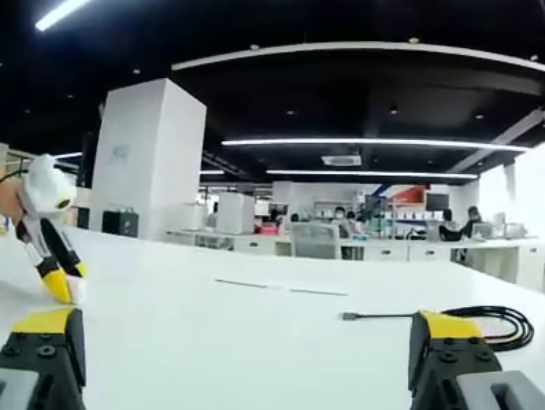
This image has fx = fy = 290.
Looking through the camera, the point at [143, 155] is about 10 feet away.
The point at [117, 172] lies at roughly 10 feet from the camera.
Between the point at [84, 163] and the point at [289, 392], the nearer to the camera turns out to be the point at [289, 392].
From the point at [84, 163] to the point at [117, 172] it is 2 feet.
